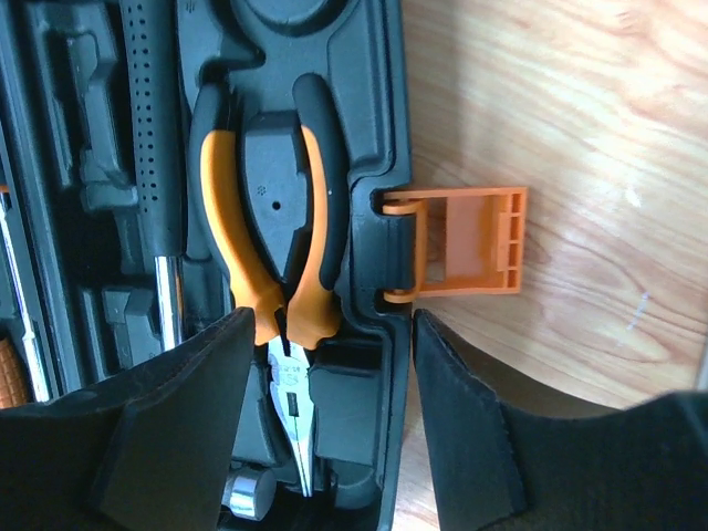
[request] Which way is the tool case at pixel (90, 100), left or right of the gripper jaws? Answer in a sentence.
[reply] Horizontally, the tool case at pixel (90, 100) is offset from the gripper to the left.
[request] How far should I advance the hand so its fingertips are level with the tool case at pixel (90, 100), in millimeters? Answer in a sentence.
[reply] The remaining forward travel before the fingers are even with the tool case at pixel (90, 100) is 66 millimeters.
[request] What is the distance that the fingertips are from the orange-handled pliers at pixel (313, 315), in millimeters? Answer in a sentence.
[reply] The Euclidean distance from the gripper fingertips to the orange-handled pliers at pixel (313, 315) is 7 millimeters.
